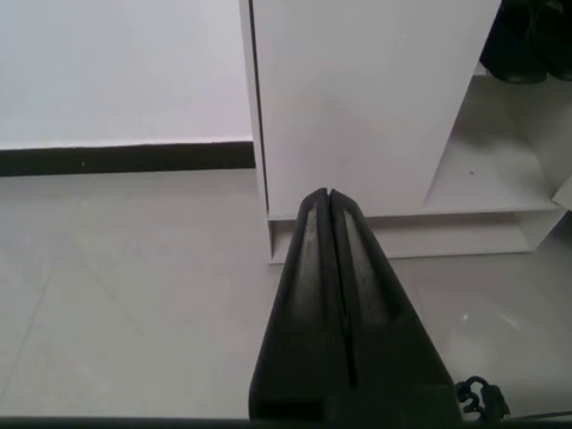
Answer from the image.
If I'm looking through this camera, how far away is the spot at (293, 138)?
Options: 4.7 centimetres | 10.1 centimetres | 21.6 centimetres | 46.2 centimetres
46.2 centimetres
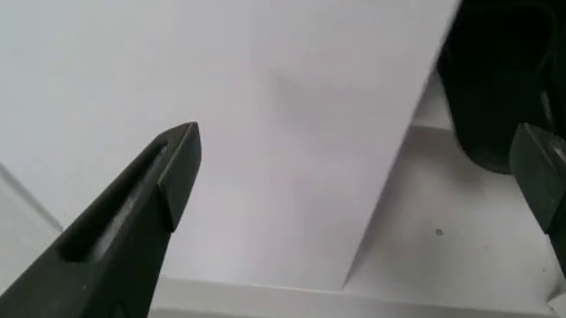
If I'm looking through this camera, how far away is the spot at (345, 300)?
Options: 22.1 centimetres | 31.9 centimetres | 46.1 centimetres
46.1 centimetres
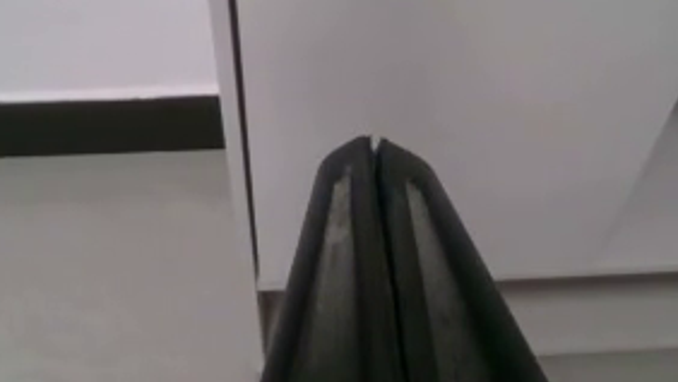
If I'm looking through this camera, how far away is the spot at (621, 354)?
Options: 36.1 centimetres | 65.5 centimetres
65.5 centimetres
